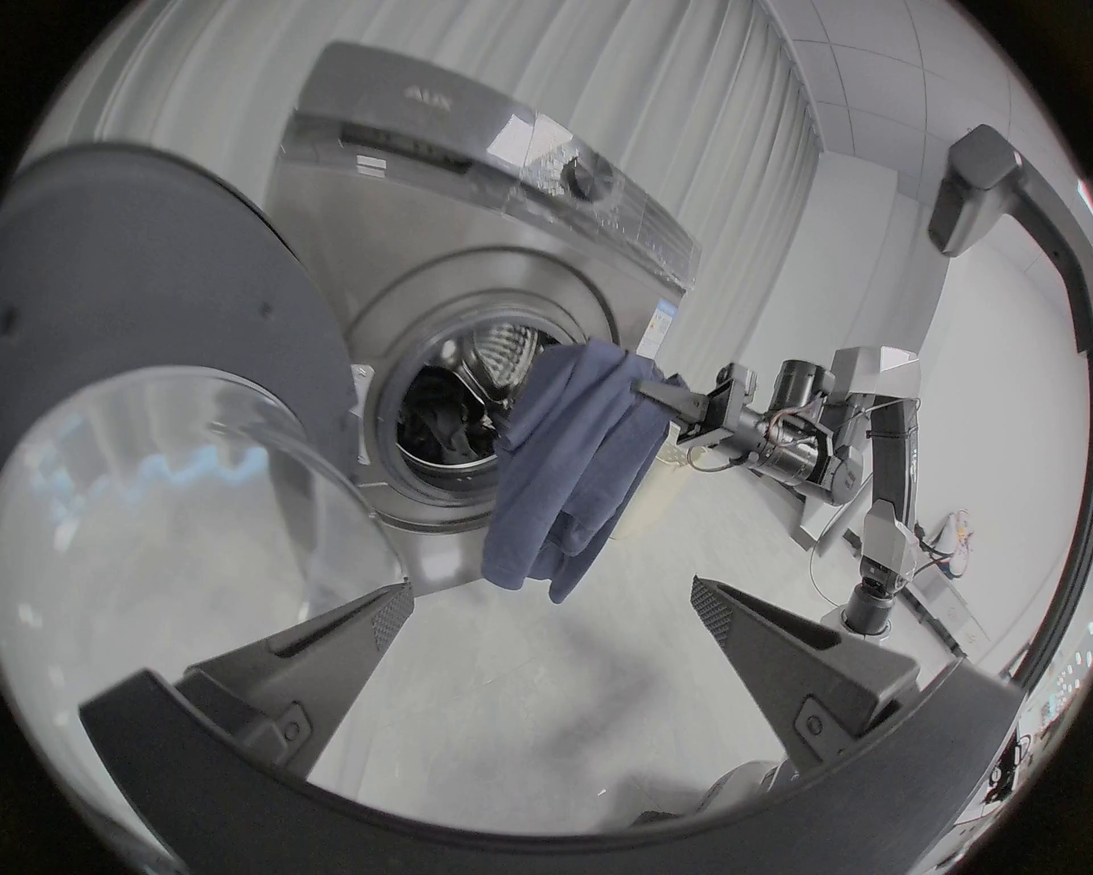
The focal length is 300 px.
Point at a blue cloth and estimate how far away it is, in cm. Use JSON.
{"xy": [578, 445], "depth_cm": 28.6}
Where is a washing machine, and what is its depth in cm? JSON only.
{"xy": [464, 238], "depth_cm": 25.0}
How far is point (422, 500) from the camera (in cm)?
42.7
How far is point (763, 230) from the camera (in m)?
1.317
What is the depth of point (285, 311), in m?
0.119
